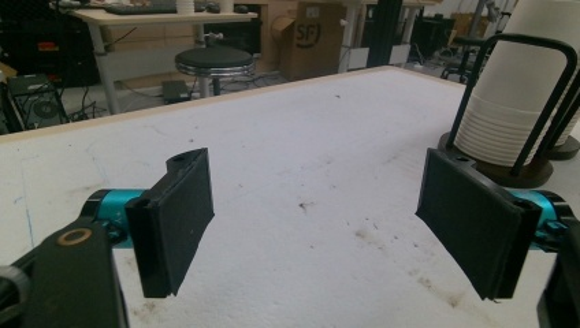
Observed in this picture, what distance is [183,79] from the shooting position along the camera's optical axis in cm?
247.0

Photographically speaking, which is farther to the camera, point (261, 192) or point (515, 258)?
point (261, 192)

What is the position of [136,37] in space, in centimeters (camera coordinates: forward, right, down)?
(189.6, -99.1, -81.4)

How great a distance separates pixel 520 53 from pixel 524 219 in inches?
10.35

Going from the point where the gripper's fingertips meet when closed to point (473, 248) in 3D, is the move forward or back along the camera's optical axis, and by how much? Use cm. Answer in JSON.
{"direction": "back", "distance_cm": 3.4}

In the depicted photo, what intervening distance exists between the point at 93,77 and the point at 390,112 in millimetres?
2318

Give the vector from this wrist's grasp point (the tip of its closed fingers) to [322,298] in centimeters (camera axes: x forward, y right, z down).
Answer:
(5.9, 0.9, 7.1)

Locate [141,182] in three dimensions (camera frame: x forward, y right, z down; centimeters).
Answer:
(25.7, -12.9, 1.6)

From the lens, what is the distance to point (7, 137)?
0.308m

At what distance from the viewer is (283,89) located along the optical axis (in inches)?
19.42

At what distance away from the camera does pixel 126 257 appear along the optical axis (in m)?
0.189

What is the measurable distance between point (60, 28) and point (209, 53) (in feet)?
4.811

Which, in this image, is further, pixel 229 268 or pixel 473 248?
pixel 229 268

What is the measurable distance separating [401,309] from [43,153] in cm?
33.8

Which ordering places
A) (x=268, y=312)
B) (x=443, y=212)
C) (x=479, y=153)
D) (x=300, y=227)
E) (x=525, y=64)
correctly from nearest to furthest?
(x=443, y=212)
(x=268, y=312)
(x=300, y=227)
(x=525, y=64)
(x=479, y=153)

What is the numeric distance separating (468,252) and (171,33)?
7.385 ft

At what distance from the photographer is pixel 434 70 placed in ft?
11.048

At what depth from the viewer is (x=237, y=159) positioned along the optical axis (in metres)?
0.298

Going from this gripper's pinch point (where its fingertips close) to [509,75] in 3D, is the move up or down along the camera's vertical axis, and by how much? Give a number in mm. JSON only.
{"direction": "up", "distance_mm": 87}

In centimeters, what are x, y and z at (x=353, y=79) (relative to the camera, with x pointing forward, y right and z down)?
(56.9, 12.1, -16.1)

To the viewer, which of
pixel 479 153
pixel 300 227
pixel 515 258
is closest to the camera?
pixel 515 258

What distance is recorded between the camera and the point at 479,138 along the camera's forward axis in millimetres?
295

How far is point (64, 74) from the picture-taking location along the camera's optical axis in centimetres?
203.7

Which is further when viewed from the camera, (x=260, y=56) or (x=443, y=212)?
(x=260, y=56)

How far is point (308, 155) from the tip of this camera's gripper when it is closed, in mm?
201

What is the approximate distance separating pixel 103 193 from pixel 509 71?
1.053 feet

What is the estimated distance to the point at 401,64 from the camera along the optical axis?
2.734 metres
